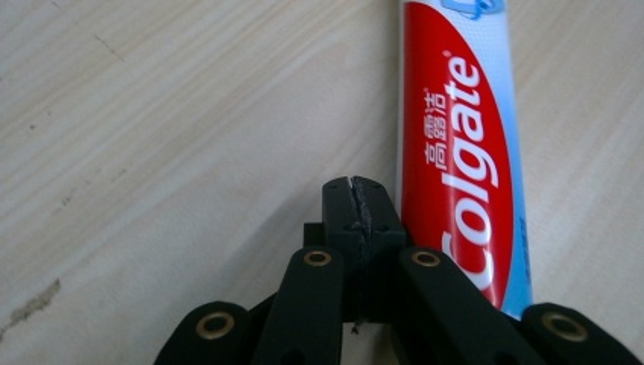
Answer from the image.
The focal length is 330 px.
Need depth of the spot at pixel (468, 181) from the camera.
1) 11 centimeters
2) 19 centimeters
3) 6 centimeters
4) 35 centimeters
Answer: 1) 11 centimeters
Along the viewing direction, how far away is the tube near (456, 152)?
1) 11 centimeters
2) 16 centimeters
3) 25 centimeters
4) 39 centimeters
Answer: 1) 11 centimeters
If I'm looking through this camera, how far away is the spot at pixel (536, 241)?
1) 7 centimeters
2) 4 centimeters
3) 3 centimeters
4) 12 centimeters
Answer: 4) 12 centimeters
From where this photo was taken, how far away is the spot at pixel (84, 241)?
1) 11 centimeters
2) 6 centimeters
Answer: 1) 11 centimeters
